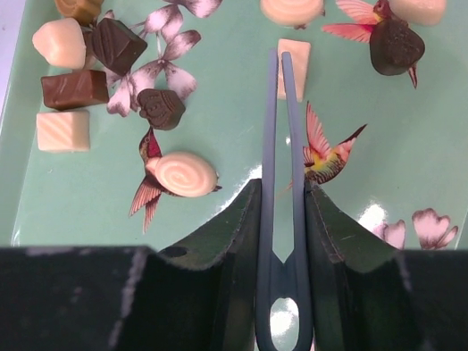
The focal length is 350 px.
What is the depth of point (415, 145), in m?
0.22
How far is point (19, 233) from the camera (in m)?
0.23
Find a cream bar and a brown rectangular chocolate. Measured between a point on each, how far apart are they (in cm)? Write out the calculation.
Cream bar: pixel (62, 132), depth ≈ 21.1 cm
Brown rectangular chocolate: pixel (79, 88), depth ≈ 20.9 cm
Difference in the image plane ≈ 2.9 cm
Depth difference = 21.1 - 20.9 = 0.2 cm
Straight-line distance = √(difference in the image plane² + depth difference²) = √(2.9² + 0.2²) = 2.9 cm
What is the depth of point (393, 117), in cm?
21.7
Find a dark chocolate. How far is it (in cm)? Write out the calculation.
Position in the image: (396, 47)
Edges: (374, 29), (410, 65)
Size in pixels = √((410 - 374)² + (65 - 29)²) = 51 px
Physical size ≈ 3.1 cm
Distance from the camera = focal length · physical size / size in pixels = 350 · 3.1 / 51 = 21.3 cm
